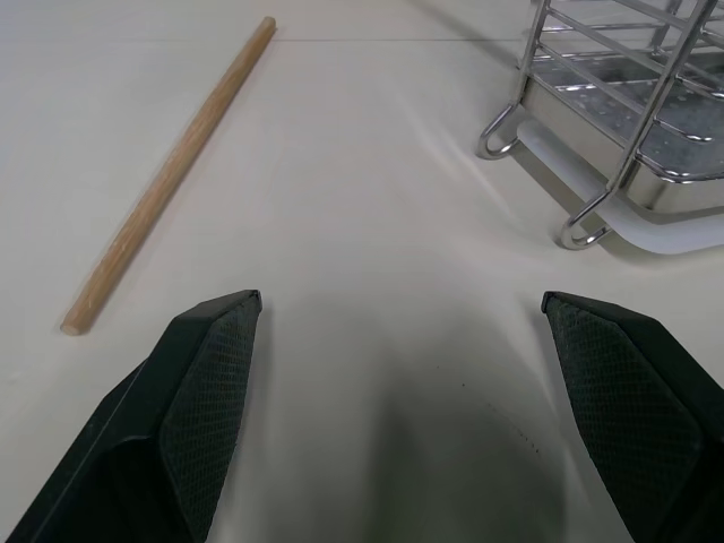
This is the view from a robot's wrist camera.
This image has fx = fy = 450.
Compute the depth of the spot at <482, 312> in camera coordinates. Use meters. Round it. Somewhere near 0.11 meters.
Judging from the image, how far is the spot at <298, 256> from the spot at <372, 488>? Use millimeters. My estimate is 62 millimeters.
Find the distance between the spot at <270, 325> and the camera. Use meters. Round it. It's about 0.11 meters away.
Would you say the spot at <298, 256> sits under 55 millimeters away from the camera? Nope
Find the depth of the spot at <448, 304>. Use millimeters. It's roughly 114 millimeters from the lens.
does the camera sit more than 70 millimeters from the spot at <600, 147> Yep
